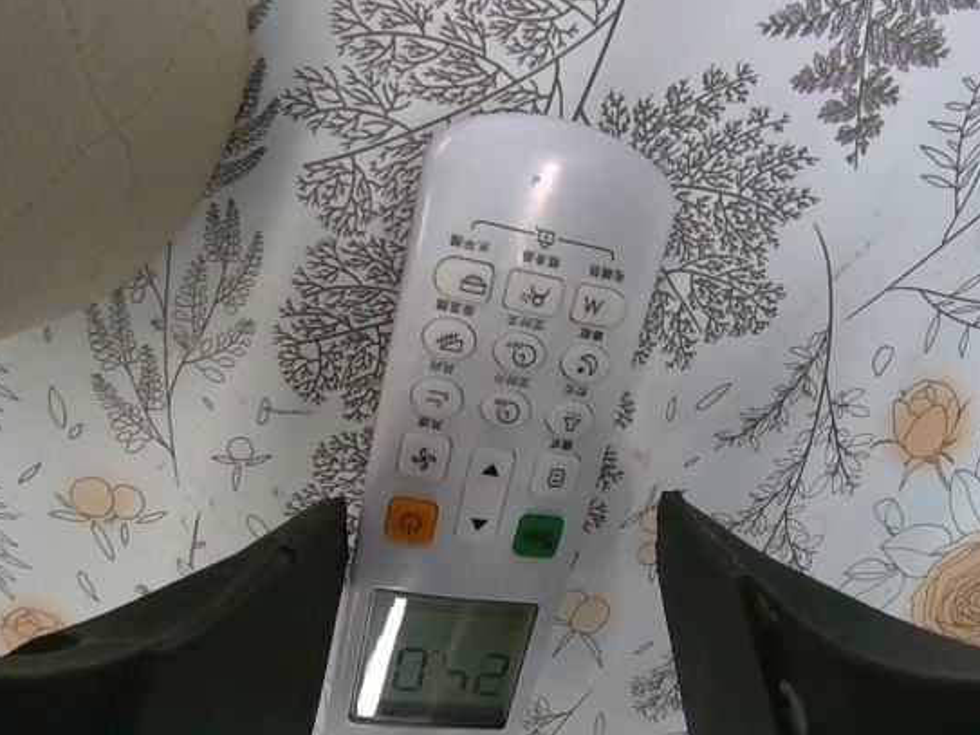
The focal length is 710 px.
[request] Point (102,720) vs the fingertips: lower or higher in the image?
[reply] In the image, point (102,720) appears lower than the fingertips.
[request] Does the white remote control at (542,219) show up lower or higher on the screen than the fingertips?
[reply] In the picture, the white remote control at (542,219) appears higher than the fingertips.
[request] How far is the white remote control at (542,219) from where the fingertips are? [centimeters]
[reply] 6.1 centimeters, roughly.
